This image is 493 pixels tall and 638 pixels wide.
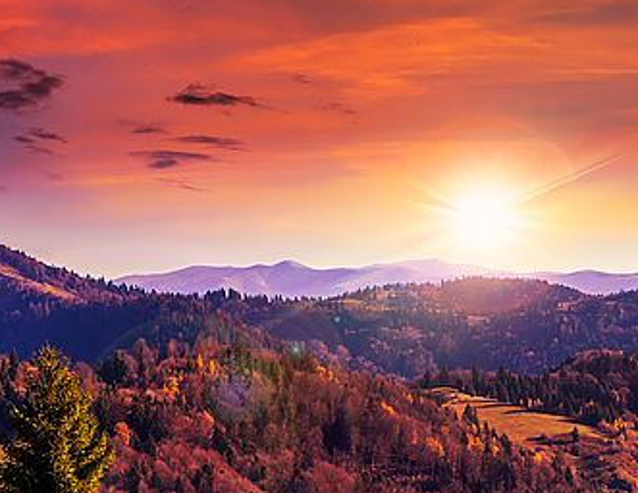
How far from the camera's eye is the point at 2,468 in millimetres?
40356

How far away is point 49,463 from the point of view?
40.7 meters

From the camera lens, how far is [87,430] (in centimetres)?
4171

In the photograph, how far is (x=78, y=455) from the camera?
136 feet
